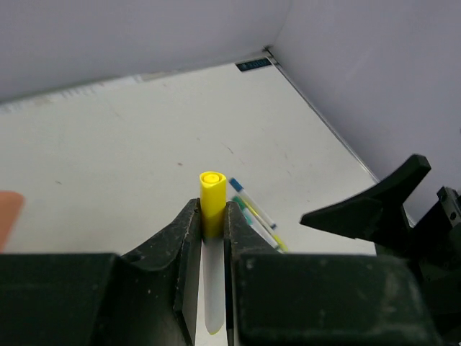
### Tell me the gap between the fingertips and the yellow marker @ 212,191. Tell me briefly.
From the end effector fingertips to the yellow marker @ 212,191 it is 2.7cm.

